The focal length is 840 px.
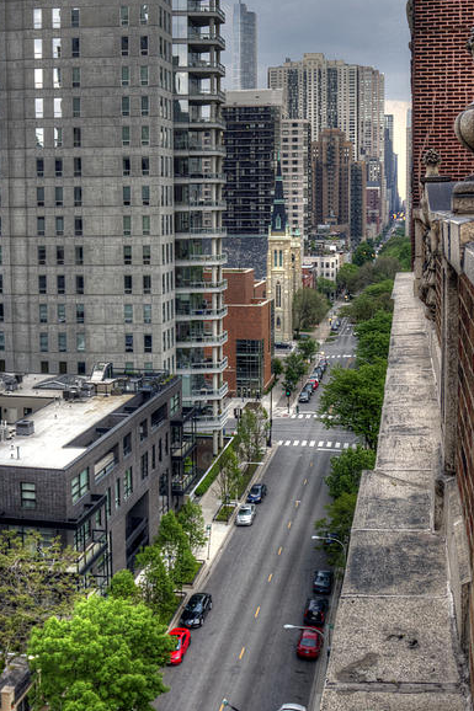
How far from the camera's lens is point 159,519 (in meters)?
48.6

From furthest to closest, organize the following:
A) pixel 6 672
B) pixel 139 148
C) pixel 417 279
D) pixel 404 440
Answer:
pixel 139 148 > pixel 6 672 > pixel 417 279 > pixel 404 440

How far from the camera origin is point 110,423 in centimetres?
4113

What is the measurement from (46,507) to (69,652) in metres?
9.40

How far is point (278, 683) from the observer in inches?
1404

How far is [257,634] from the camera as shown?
39.6 m

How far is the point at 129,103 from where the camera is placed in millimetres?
55576

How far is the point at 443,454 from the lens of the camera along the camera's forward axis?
867cm

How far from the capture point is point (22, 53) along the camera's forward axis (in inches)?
2205

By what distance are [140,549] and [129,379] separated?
10789 mm

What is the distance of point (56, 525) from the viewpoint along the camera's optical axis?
113 feet

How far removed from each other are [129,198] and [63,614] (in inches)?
1312

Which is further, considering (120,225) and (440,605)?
(120,225)

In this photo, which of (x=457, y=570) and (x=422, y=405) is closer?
(x=457, y=570)

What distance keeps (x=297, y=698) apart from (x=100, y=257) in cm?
3270

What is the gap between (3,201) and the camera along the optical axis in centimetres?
5748

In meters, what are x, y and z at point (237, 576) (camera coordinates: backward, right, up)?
(-45.88, -0.02, -11.71)

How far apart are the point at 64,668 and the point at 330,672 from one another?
21.5m

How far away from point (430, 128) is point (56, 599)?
23.5 meters

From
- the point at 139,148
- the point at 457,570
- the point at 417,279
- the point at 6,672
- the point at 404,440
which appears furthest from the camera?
the point at 139,148

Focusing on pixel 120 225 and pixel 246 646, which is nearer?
pixel 246 646

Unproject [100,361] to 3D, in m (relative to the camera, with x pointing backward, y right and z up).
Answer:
(-57.61, -9.40, -0.35)

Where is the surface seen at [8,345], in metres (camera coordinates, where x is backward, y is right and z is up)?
(-58.94, -16.17, 0.76)
